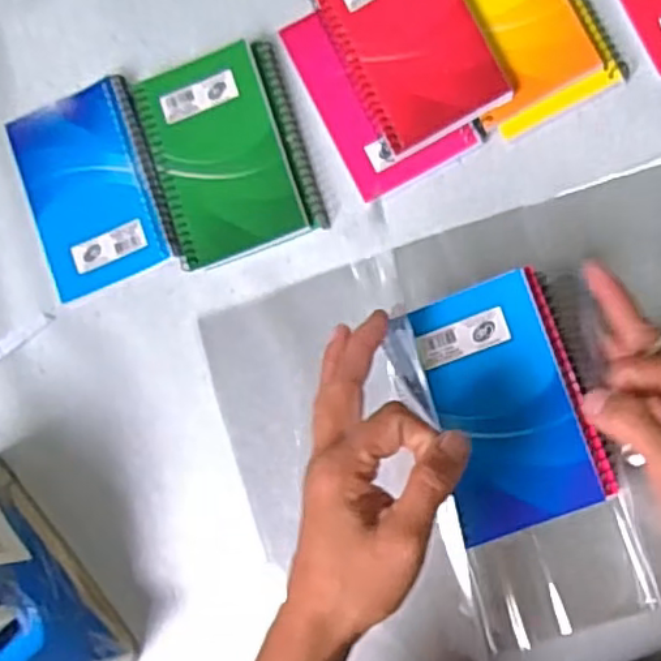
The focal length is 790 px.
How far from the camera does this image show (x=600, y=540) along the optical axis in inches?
16.83

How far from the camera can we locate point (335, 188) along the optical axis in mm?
514

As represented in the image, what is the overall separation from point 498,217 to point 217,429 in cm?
22.0

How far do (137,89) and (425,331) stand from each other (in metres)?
0.266

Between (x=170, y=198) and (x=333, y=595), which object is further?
(x=170, y=198)

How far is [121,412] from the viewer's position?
20.96 inches

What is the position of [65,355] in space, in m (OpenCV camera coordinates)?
(-0.166, 0.020, 0.551)

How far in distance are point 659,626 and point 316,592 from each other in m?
0.204

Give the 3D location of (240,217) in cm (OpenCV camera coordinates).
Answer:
(-5.2, -6.9, 52.4)

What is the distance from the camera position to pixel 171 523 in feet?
1.684

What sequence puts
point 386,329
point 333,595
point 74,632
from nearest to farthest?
1. point 333,595
2. point 386,329
3. point 74,632

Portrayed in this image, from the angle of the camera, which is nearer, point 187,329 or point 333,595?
point 333,595

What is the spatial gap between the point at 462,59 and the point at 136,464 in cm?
32.4

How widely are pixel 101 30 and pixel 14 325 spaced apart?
0.668 feet

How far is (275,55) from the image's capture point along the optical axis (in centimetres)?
54.0

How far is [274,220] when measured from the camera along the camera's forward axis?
519mm

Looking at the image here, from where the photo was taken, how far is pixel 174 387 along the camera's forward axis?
1.719 feet

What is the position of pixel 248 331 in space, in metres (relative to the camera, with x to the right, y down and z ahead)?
(-0.048, 0.003, 0.519)

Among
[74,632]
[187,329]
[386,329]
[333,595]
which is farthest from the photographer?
[187,329]

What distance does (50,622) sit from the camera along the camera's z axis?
18.56 inches

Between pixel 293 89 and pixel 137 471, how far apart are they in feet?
0.860

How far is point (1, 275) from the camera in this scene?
1.870 feet

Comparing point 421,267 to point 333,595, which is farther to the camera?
point 421,267
